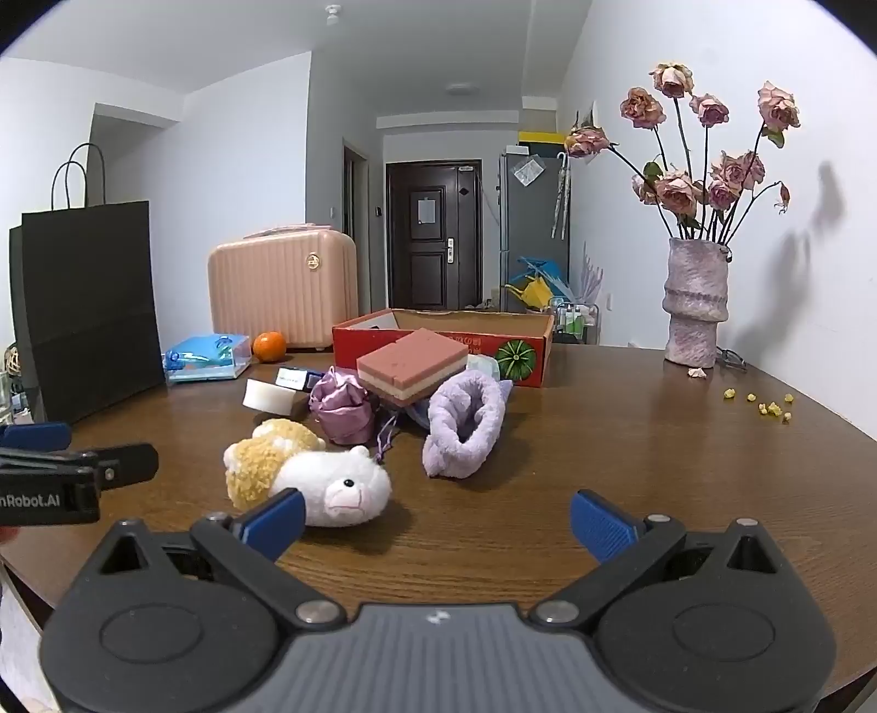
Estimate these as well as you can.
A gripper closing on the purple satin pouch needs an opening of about 55 mm.
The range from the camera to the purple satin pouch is 376 mm.
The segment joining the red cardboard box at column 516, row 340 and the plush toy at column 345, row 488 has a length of 358 mm.
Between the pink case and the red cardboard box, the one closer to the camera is the red cardboard box.
